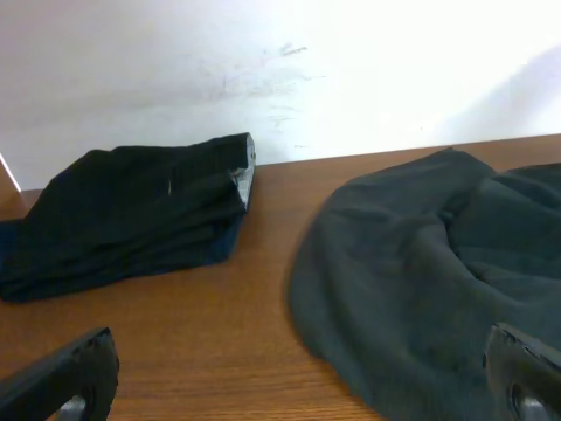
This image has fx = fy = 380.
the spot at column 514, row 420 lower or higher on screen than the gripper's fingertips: Lower.
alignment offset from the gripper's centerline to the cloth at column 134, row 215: Left by 186 mm / down by 115 mm.
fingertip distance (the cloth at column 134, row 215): 372 mm.
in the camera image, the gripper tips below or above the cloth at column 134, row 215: Below.
